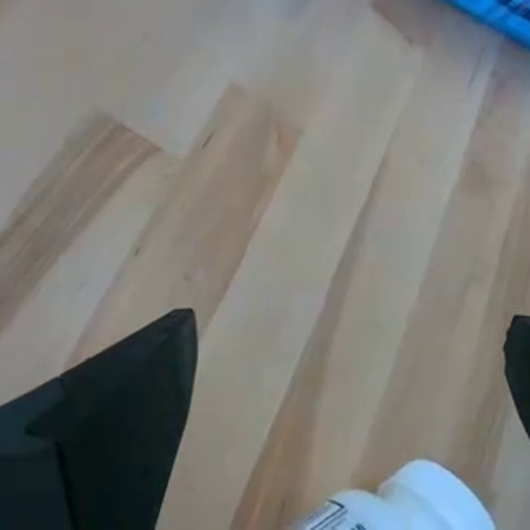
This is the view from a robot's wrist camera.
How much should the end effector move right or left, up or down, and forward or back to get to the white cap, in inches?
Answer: Right: 1.4 inches, down: 4.1 inches, forward: 2.6 inches.
